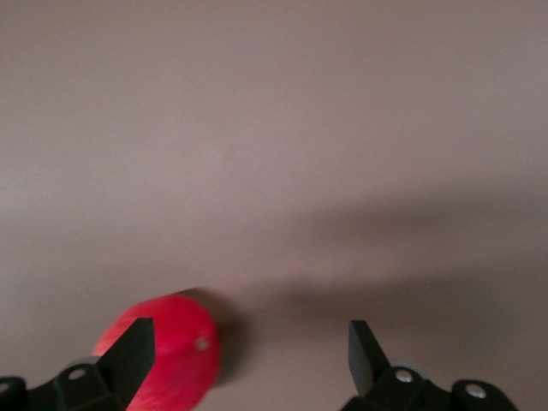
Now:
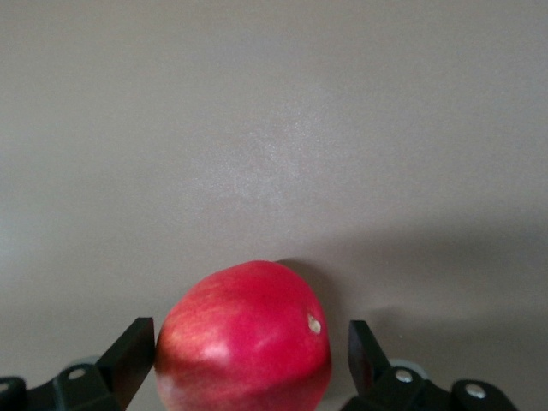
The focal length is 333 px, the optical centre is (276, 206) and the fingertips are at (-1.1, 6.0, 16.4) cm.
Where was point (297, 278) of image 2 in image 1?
[191, 307]
